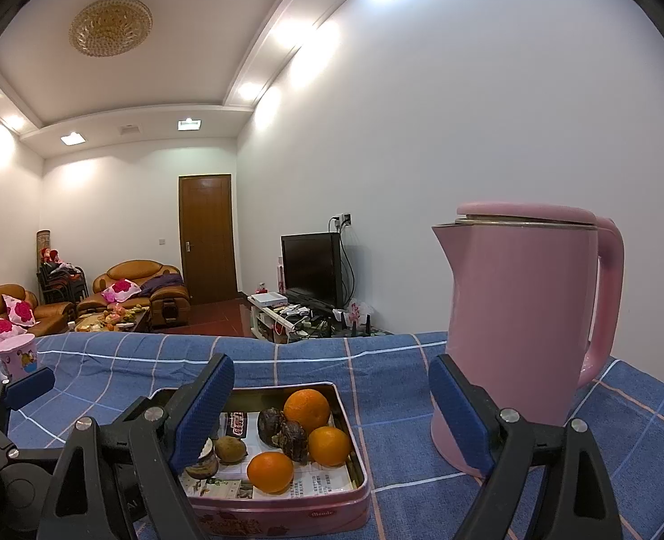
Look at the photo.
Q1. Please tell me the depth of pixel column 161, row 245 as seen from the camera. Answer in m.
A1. 3.70

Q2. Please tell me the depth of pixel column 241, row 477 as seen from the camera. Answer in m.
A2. 0.18

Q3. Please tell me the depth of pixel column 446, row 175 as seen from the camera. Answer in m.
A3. 1.05

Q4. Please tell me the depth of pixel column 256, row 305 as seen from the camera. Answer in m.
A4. 2.20

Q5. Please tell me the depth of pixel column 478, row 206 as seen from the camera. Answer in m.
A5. 0.16

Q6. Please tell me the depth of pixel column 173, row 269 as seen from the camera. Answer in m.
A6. 3.49

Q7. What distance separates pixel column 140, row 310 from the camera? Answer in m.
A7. 1.96

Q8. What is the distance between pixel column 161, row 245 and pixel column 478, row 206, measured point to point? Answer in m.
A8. 4.49

